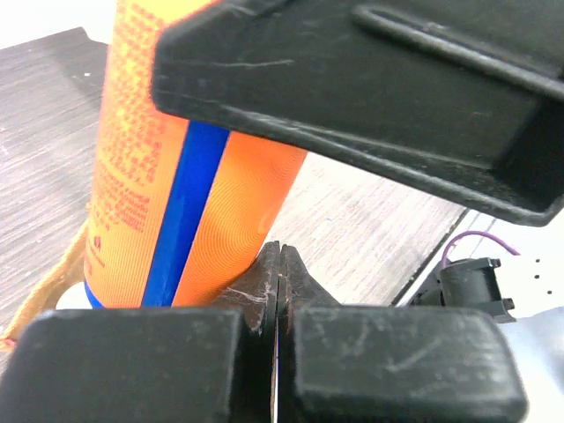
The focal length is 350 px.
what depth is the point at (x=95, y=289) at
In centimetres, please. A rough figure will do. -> 11cm
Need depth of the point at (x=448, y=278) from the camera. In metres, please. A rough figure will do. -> 0.42m
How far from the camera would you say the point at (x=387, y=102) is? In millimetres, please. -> 64mm
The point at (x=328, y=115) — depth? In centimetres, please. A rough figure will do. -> 6cm
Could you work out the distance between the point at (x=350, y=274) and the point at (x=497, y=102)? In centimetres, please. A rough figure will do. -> 47cm
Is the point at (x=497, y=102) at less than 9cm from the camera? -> yes
